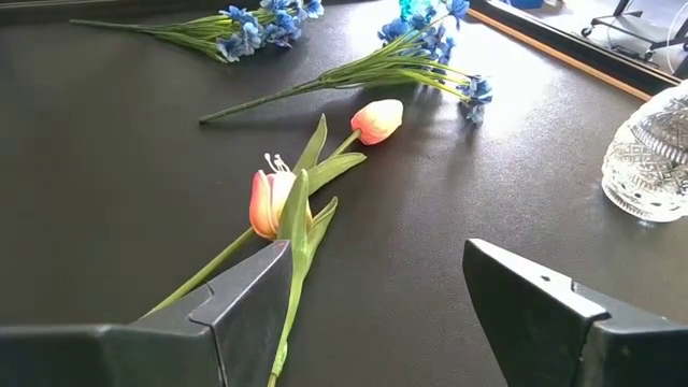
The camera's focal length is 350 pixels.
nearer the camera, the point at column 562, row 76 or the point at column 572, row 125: The point at column 572, row 125.
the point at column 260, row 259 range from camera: 0.089 m.
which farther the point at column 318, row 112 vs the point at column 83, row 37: The point at column 83, row 37.
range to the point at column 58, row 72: 0.380 m.
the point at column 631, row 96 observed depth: 0.403 m.
